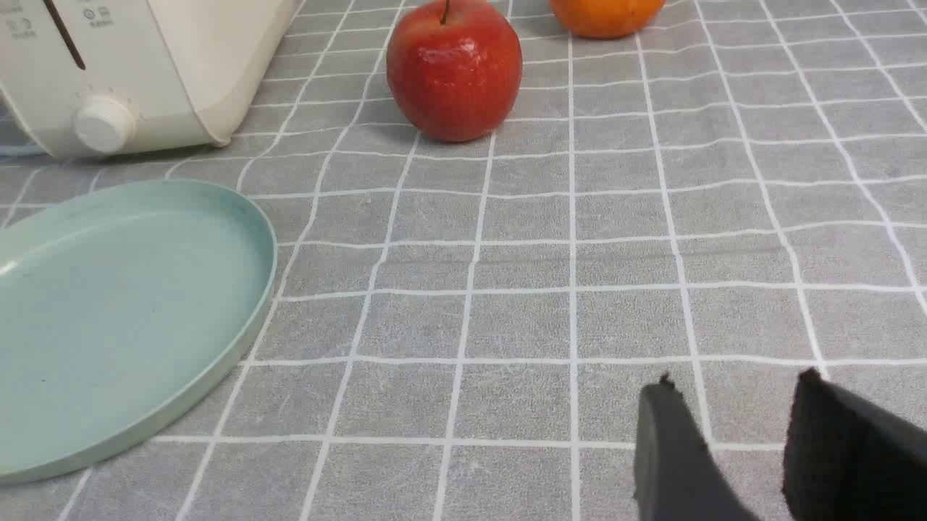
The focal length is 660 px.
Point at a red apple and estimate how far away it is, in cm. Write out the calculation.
Location: (455, 48)
Endpoints: (387, 70), (521, 70)
Size in the image = 521 - 387 = 134 px
Real size: about 7.7 cm
Distance = focal length * real size / size in the image = 660 * 7.7 / 134 = 37.9 cm
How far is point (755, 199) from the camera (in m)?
0.33
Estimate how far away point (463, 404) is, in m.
0.26
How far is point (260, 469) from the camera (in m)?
0.25
